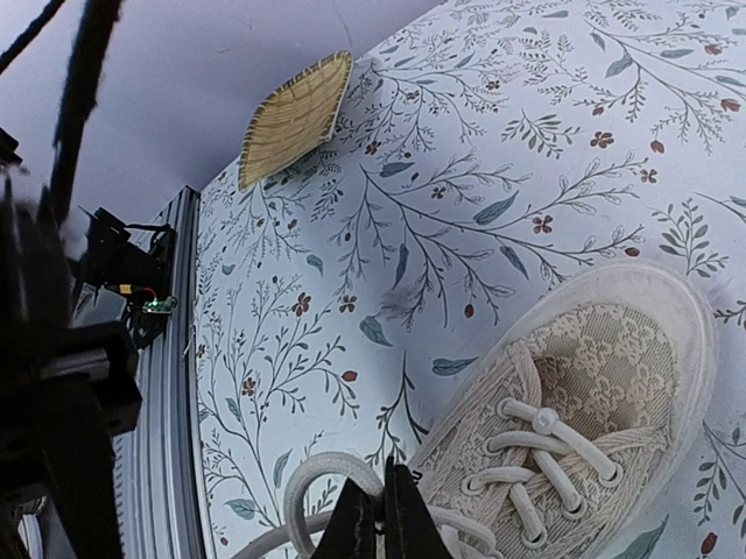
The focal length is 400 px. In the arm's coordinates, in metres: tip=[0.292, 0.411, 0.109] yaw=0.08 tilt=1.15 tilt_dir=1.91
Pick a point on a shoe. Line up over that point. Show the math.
Shoe: pixel (595, 393)
Where the gripper would land: (443, 490)
Error right in the picture ~ 0.056 m
Error up in the picture ~ 0.029 m
Picture right, in the arm's axes = (cos(yaw), sin(yaw)) = (cos(0.08), sin(0.08)) = (0.997, 0.080)
Picture up, in the arm's axes = (-sin(yaw), cos(yaw)) = (-0.080, 0.997)
Move = error right * picture right + error up * picture up = 0.056 * (0.997, 0.080) + 0.029 * (-0.080, 0.997) = (0.054, 0.033) m
New position = tip + move = (0.292, 0.411) + (0.054, 0.033) = (0.346, 0.444) m
Length of the move = sqrt(0.054**2 + 0.033**2) = 0.063 m
Lined up to begin with (within 0.02 m)? 0.063 >= 0.02, so no
